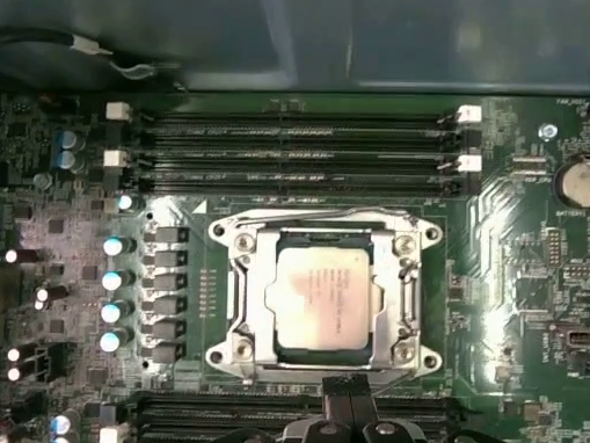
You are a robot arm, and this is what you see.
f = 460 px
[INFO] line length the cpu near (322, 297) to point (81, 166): 124 mm
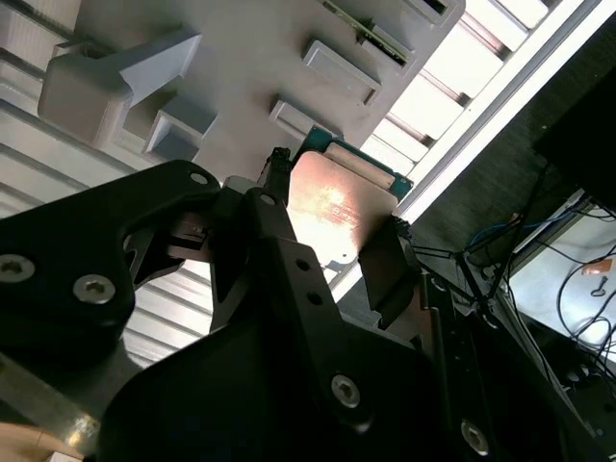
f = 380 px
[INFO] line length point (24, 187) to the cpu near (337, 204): 327 mm
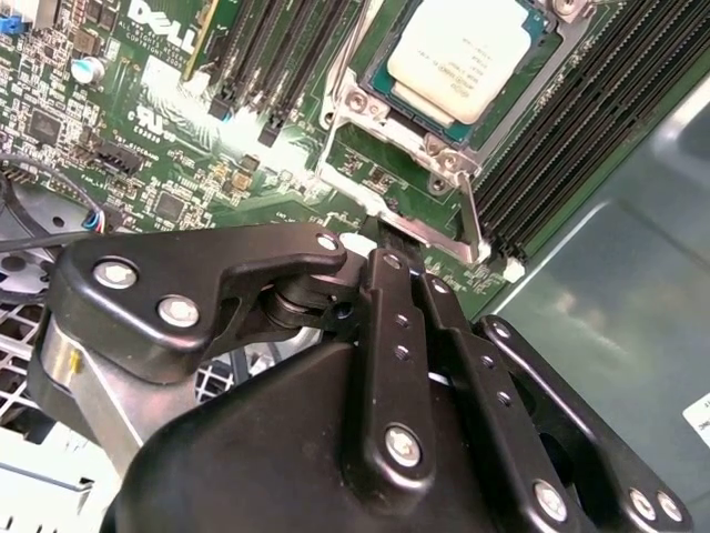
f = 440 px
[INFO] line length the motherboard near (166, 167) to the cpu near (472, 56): 135 mm
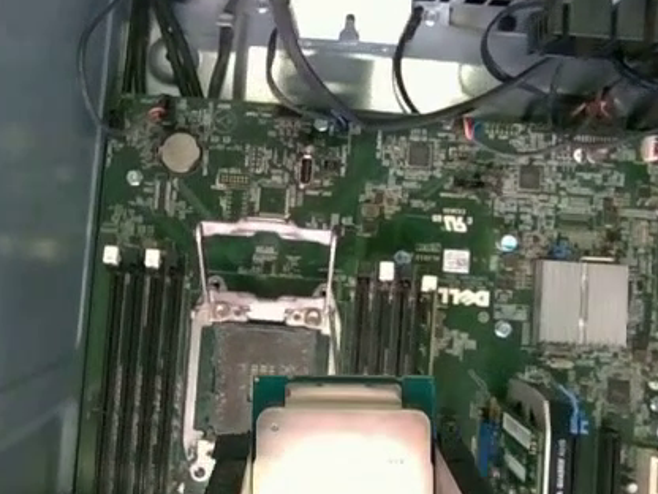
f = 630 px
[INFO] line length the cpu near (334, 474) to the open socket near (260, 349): 172 mm
